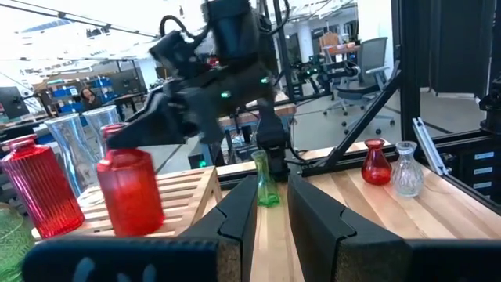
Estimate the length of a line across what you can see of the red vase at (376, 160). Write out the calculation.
Real size ≈ 10.7 cm
Edges: (376, 139), (376, 184)
Size in the image = 184 − 139 = 45 px
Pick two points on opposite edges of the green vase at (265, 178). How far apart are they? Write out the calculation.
Real size ≈ 13.7 cm
Edges: (262, 150), (269, 207)
Size in the image = √((269 − 262)² + (207 − 150)²) = 57 px
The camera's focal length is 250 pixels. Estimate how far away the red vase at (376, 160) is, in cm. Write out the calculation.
Distance from the camera = focal length × real size ÷ size in the image = 250 × 10.7 ÷ 45 = 59.4 cm
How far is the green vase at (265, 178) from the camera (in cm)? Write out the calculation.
Distance from the camera = focal length × real size ÷ size in the image = 250 × 13.7 ÷ 57 = 60.1 cm
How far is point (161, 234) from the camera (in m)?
0.291
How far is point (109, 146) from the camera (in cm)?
27.0
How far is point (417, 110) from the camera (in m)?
0.635
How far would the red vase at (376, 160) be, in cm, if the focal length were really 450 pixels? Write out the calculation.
Distance from the camera = focal length × real size ÷ size in the image = 450 × 10.7 ÷ 45 = 107.0 cm
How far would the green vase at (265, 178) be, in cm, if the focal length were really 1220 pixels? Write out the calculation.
Distance from the camera = focal length × real size ÷ size in the image = 1220 × 13.7 ÷ 57 = 293.2 cm
